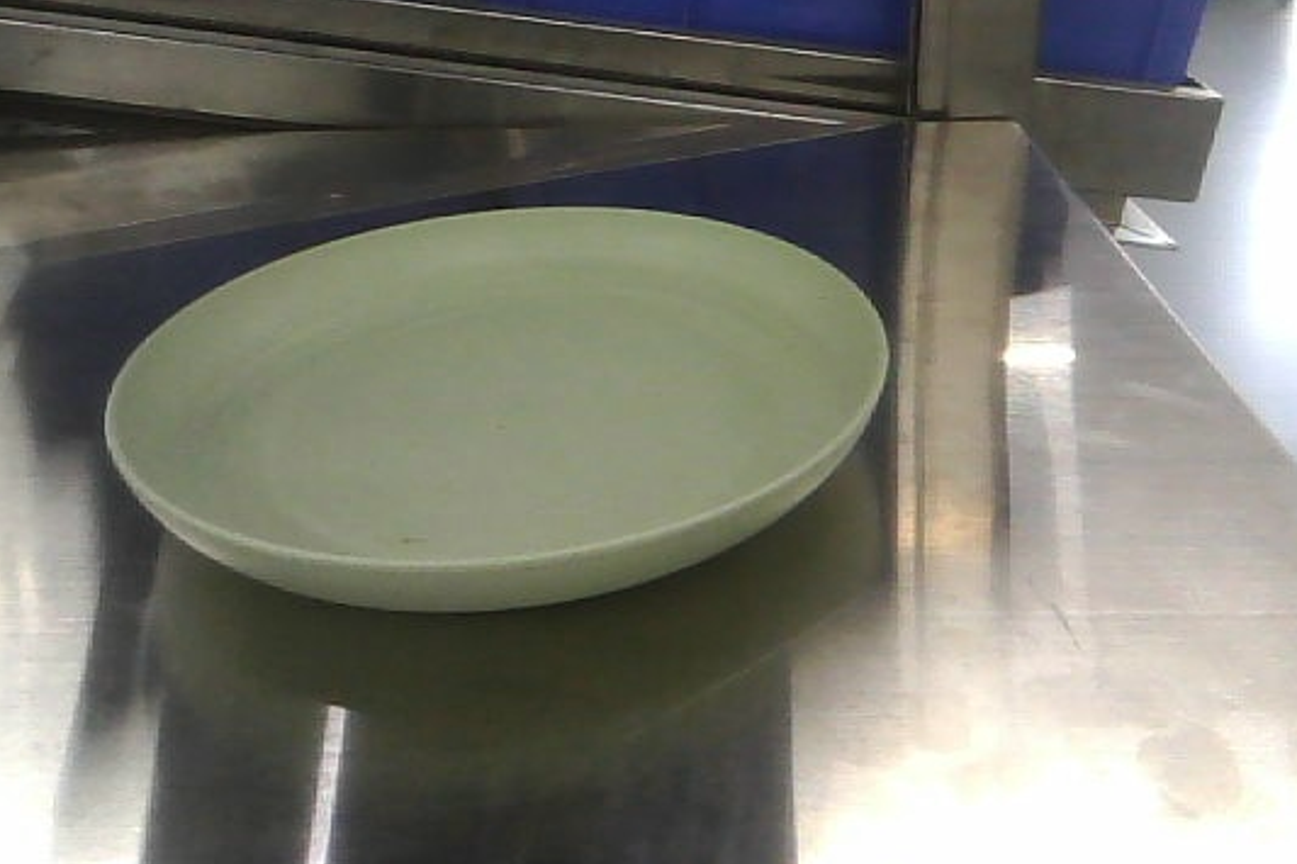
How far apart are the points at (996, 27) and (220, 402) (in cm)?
45.6
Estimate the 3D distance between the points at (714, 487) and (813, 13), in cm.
47.4
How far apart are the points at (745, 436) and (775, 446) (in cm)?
1.0
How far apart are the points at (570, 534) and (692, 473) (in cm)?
4.1
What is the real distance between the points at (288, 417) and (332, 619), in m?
0.090
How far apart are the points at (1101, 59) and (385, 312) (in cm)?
50.8
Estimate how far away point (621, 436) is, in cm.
35.4
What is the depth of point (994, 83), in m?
0.669
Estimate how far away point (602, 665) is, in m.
0.289
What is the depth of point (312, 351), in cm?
40.6
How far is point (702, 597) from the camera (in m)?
0.302
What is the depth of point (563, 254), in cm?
46.0
